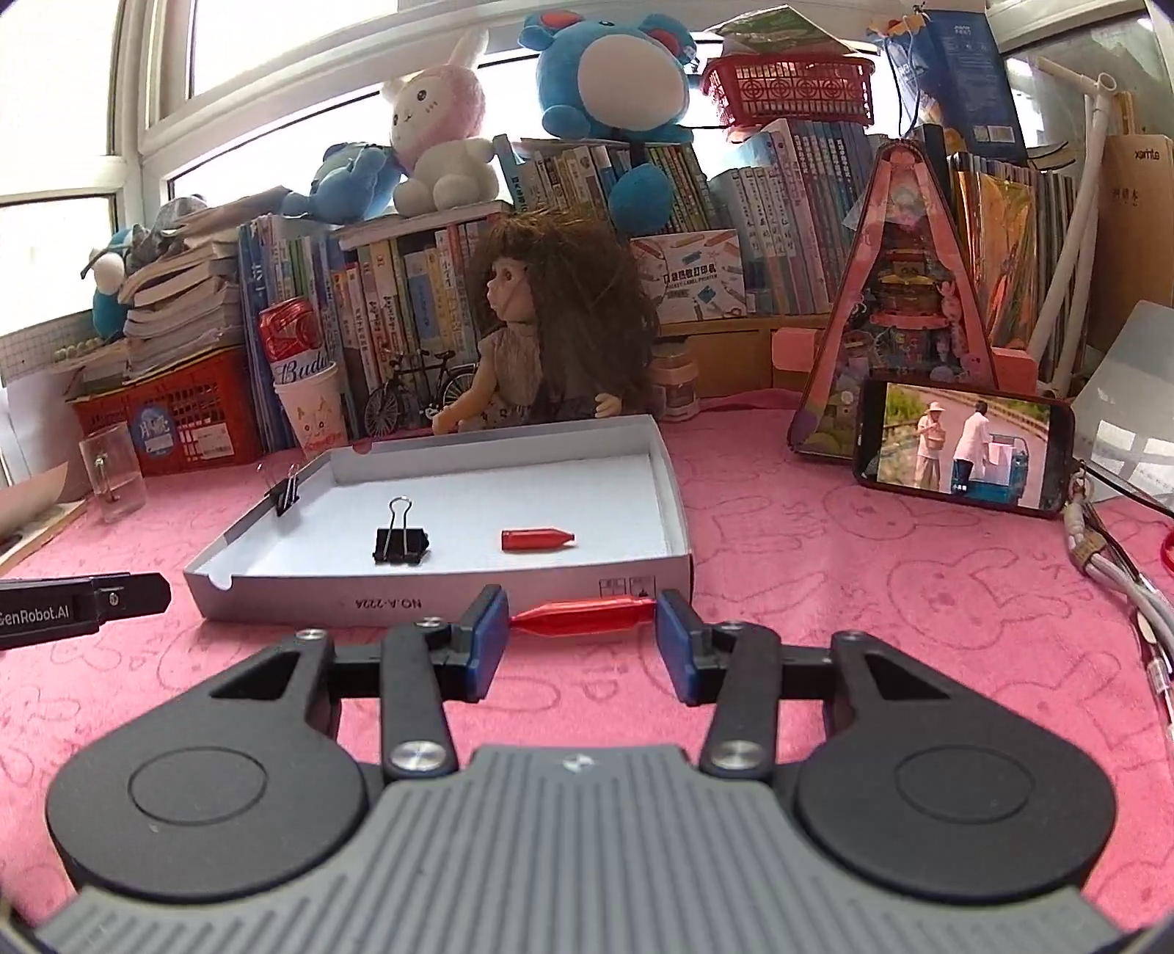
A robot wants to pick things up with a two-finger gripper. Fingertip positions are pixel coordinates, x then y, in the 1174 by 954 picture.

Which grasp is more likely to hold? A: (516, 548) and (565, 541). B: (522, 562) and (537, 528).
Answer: B

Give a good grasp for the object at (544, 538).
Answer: [[550, 522], [551, 566]]

